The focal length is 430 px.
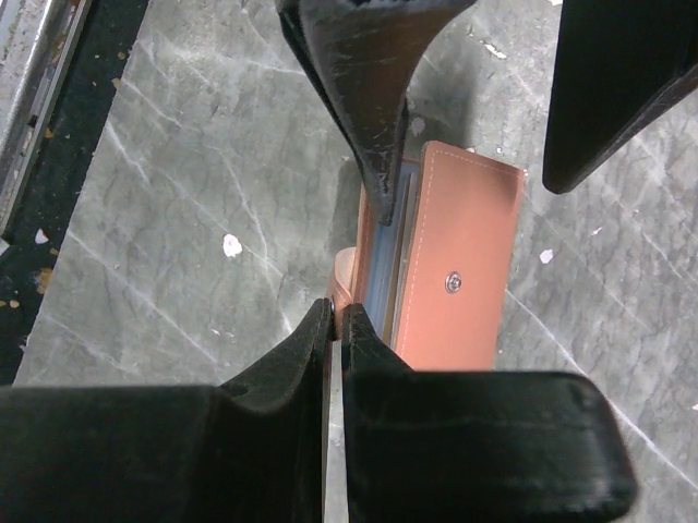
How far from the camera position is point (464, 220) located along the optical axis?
0.17 m

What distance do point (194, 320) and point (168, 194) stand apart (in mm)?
62

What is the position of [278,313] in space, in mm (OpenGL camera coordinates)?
(-39, -27, -212)

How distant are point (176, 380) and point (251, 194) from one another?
10.0cm

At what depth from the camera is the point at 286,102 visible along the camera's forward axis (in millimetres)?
200

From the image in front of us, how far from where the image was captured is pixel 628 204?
0.22 metres

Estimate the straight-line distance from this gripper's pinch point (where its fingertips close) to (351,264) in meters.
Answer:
0.04

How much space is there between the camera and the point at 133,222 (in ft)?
0.66

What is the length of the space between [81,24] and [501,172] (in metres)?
0.20

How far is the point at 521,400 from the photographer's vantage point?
0.03 m

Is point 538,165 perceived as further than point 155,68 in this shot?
Yes

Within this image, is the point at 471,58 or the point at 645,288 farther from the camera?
the point at 645,288

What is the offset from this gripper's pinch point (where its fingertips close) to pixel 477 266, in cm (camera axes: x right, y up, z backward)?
(5.4, 1.3, -3.4)

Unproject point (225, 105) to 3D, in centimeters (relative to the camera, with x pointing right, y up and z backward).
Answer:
(-6.1, 7.1, -19.8)

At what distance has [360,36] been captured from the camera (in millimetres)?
72

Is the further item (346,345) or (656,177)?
(656,177)

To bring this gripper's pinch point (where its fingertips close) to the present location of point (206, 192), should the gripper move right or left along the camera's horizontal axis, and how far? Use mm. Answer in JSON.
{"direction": "left", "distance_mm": 68}

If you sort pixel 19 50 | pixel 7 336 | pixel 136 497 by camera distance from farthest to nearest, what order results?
pixel 7 336, pixel 19 50, pixel 136 497

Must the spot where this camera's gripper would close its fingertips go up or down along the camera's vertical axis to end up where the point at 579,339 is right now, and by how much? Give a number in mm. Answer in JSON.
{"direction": "down", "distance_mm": 27}

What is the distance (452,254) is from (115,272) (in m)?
0.16

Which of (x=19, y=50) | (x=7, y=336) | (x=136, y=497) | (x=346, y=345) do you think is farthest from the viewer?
(x=7, y=336)

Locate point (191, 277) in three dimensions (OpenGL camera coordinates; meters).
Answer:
(-0.080, -0.009, -0.206)

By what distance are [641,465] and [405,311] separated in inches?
7.54

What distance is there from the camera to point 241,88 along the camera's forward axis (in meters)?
0.20

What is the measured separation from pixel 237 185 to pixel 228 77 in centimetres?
4.9

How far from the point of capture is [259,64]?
7.74 inches

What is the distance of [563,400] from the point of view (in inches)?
1.30
